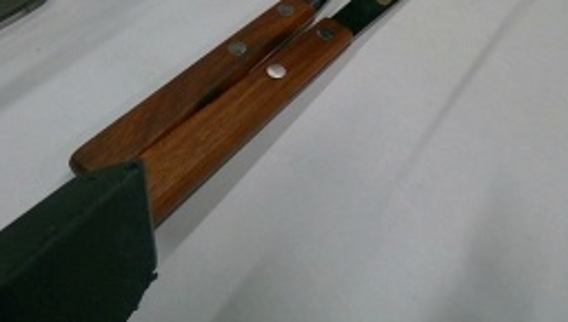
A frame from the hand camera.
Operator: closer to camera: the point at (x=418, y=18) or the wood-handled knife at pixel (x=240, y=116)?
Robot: wood-handled knife at pixel (x=240, y=116)
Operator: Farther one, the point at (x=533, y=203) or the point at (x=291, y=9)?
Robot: point at (x=291, y=9)
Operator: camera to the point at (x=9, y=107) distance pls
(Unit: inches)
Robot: 6.3
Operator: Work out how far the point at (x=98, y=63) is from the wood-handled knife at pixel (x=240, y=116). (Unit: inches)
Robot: 2.4
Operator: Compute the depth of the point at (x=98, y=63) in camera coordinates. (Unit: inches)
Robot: 6.7
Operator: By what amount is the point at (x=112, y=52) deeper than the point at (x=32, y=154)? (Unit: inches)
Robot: 1.0
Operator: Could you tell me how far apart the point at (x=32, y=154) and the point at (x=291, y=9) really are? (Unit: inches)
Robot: 3.8
